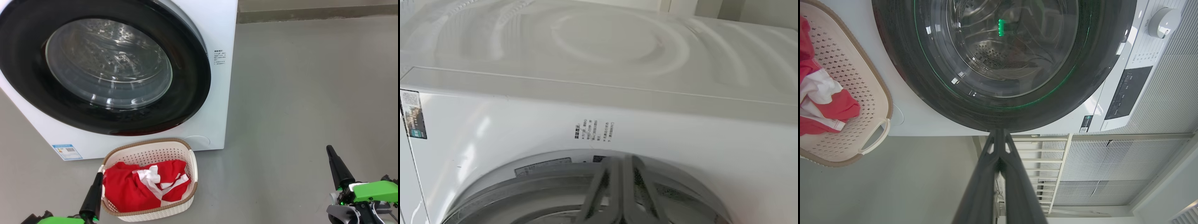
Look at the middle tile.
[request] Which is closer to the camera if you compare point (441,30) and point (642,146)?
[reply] point (642,146)
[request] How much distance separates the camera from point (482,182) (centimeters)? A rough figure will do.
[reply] 43 centimetres
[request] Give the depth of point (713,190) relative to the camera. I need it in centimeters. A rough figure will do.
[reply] 44 centimetres
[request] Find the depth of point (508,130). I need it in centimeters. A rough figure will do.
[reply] 40 centimetres
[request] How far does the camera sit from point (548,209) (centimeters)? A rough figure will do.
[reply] 43 centimetres
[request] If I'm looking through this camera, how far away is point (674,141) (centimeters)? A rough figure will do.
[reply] 41 centimetres
